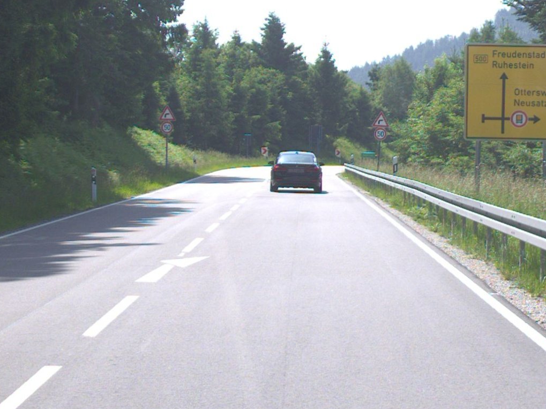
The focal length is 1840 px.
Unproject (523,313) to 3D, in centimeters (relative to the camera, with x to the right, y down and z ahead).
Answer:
(230, 99, 1681)

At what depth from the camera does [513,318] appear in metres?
16.2

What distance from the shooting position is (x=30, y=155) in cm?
5314

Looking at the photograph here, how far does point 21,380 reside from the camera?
38.8 ft

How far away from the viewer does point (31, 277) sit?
832 inches

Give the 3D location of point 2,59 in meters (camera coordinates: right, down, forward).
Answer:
(-6.68, -3.57, 45.51)

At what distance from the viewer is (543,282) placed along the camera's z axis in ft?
65.3

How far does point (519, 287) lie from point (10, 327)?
6.75 meters

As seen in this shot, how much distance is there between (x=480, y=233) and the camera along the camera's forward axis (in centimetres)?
2989

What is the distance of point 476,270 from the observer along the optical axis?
884 inches

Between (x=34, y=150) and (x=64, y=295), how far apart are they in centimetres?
3741

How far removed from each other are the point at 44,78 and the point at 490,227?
1001 inches

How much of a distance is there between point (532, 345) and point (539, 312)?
9.96 ft

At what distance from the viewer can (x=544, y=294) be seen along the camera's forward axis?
19190 mm

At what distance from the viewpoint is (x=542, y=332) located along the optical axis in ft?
49.6

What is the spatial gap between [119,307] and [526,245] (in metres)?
6.62

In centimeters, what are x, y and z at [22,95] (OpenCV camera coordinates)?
(-677, -294, 4989)
